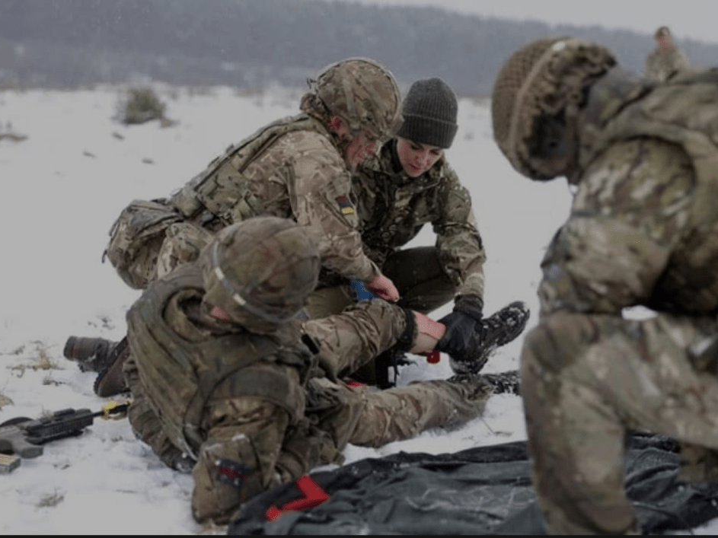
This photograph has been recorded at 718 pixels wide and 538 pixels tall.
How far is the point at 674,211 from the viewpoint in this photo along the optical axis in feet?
7.90

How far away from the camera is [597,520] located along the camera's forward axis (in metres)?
2.43

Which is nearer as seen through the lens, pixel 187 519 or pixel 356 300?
pixel 187 519

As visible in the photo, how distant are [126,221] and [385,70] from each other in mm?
1519

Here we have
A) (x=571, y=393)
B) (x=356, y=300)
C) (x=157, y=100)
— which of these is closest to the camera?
(x=571, y=393)

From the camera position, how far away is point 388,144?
17.6ft

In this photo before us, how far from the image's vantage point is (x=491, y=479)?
11.3 ft

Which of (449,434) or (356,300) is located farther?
(356,300)

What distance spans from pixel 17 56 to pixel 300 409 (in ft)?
142

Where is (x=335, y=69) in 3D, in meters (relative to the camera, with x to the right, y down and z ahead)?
(-0.12, -0.97, 4.65)

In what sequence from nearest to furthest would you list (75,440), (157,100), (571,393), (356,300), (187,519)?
(571,393)
(187,519)
(75,440)
(356,300)
(157,100)

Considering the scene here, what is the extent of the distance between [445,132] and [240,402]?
2299 mm

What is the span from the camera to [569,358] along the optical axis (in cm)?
248

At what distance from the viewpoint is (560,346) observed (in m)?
2.48

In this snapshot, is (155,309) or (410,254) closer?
(155,309)

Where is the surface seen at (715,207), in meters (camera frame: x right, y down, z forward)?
(0.90, -0.16, 2.41)

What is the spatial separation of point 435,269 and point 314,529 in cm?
282

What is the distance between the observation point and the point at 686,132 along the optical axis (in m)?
2.43

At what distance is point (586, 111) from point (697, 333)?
0.68 meters

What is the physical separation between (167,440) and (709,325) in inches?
84.5

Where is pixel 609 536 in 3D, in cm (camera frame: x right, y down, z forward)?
(64, 69, 244)

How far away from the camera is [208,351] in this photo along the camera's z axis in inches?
133

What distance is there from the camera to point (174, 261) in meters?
4.42
